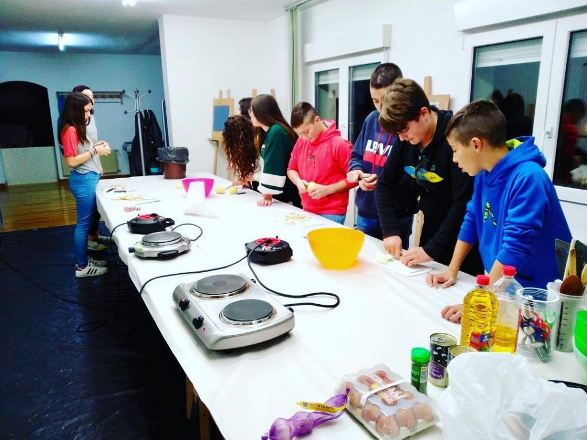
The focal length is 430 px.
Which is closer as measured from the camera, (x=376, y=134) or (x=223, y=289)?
(x=223, y=289)

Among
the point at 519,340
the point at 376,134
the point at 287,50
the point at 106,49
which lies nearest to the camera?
the point at 519,340

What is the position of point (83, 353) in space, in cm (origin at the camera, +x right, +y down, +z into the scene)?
(-113, 72, 231)

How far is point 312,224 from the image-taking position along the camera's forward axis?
209 centimetres

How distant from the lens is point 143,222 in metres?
1.97

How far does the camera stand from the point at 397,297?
1253 mm

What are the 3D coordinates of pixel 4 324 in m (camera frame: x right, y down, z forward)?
(-1.78, 0.64, 2.63)

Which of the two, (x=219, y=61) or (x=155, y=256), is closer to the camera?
(x=155, y=256)

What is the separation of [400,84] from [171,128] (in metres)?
4.35

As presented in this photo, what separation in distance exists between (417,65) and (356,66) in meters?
0.91

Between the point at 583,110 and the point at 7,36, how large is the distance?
7.32 m

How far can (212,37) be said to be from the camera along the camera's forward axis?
5.30 metres

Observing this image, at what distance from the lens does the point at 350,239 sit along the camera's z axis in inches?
59.2

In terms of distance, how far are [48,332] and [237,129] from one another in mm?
1704

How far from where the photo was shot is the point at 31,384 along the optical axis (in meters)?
2.03

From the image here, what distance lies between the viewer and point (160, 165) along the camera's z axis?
19.2ft

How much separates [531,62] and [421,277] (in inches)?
79.7

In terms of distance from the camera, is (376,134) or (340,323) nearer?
(340,323)

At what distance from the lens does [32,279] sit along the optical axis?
334cm

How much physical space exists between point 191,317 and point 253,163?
2011 millimetres

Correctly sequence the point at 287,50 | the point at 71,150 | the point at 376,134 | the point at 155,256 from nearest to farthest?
1. the point at 155,256
2. the point at 376,134
3. the point at 71,150
4. the point at 287,50

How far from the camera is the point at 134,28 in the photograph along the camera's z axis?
5891 mm

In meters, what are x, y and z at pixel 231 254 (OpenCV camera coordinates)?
(-0.24, 0.14, 1.68)
